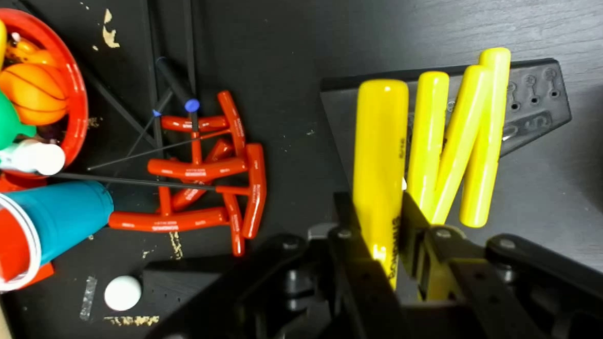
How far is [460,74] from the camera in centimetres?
30.7

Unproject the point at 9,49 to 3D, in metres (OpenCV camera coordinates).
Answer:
(-0.296, -0.122, 0.386)

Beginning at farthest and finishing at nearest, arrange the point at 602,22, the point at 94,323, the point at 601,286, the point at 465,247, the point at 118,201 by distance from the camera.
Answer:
the point at 94,323, the point at 118,201, the point at 602,22, the point at 465,247, the point at 601,286

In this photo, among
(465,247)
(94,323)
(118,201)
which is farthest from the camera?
(94,323)

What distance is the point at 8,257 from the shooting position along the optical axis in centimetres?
34.3

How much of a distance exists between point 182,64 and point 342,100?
0.185 meters

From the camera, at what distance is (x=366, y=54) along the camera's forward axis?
35.2 cm

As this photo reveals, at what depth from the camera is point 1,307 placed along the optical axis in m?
0.496

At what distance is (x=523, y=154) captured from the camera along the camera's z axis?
338mm

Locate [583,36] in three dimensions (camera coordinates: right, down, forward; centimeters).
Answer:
(23.0, -10.9, 30.9)

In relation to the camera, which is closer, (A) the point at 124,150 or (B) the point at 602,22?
(B) the point at 602,22

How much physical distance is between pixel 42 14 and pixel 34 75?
0.384ft

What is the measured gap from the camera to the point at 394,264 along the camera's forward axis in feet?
0.516

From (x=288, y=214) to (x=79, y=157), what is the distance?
0.868 feet

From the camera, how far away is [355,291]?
0.091 m

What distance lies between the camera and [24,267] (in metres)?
0.360

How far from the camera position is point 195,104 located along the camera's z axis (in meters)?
0.359

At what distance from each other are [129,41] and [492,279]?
42.2 centimetres

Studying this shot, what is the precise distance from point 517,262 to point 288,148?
0.292 metres

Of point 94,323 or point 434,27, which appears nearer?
point 434,27

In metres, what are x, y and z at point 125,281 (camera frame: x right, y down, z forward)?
(-0.212, 0.135, 0.451)
